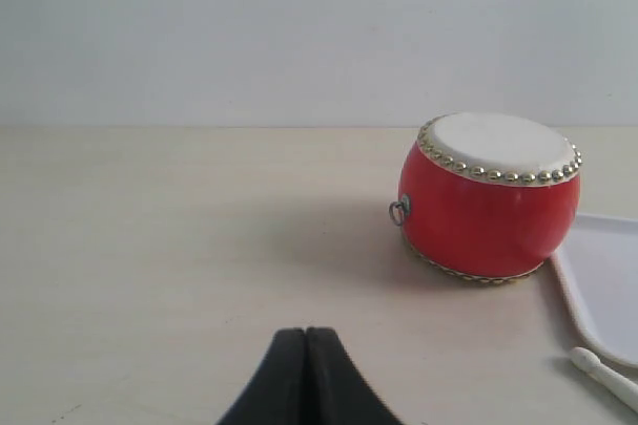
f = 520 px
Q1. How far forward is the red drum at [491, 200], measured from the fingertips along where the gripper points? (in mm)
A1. 255 mm

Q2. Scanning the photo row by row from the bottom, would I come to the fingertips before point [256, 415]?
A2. no

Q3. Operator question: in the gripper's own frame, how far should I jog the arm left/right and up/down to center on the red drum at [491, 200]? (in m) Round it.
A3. right 0.14 m / down 0.04 m

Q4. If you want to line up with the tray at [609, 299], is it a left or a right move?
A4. right

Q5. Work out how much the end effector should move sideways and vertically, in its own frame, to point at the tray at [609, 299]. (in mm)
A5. right 240 mm / down 124 mm

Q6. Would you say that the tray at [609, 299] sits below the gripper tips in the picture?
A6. no

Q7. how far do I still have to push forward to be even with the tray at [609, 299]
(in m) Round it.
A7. 0.26 m

